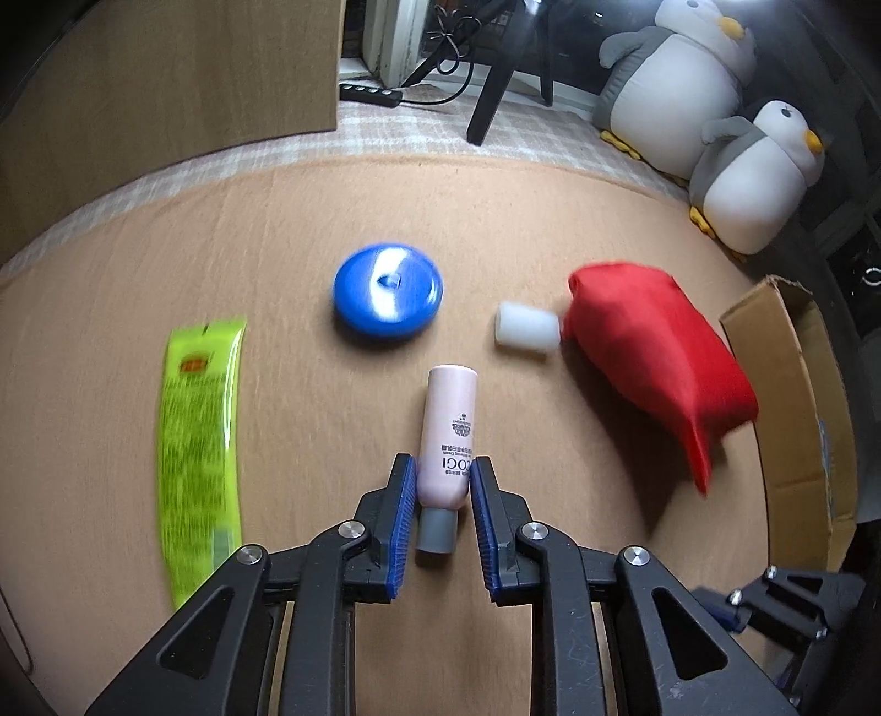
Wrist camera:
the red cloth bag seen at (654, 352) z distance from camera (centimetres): 12.5
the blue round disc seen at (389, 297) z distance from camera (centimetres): 14.5
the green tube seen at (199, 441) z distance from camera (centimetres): 11.0
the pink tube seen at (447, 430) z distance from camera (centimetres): 12.5
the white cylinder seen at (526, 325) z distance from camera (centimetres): 15.5
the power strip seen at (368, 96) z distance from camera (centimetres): 23.3
